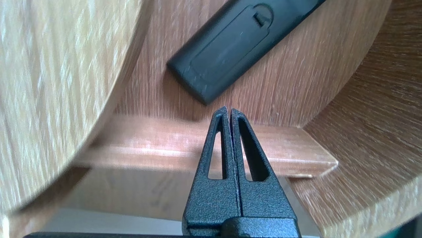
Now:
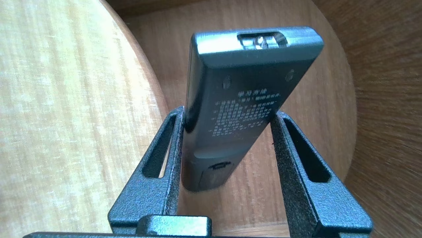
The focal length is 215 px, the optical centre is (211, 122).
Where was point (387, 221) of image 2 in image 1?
[399, 118]
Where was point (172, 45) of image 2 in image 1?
out of view
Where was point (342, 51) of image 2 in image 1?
out of view
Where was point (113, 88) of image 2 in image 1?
out of view
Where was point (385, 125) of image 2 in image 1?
out of view
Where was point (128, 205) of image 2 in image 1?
on the gripper
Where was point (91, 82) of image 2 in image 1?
out of view
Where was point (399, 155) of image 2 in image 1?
out of view
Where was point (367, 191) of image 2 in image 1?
[375, 93]
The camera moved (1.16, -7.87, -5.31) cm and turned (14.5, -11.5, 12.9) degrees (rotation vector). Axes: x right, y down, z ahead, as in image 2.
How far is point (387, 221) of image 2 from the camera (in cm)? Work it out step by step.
In image 1: (399, 118)
Lens distortion: small
With the camera's turn undone = (399, 118) rotated by (-14.5, 11.5, -12.9) degrees = (492, 120)
Disparity in x = 492 - 387 = 105 px
Pixels from centre = 492 - 211 = 281 px
Depth = (focal length * move right - pixels from centre * move ahead) / disparity = (215 * 1.16 - 281 * (-5.31)) / 105 = (249.4 - (-1492.11)) / 105 = 1741.51 / 105 = 16.6 cm
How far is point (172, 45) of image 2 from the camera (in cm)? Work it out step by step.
In image 1: out of view, so can't triangulate
Depth by eye: about 23.2 cm
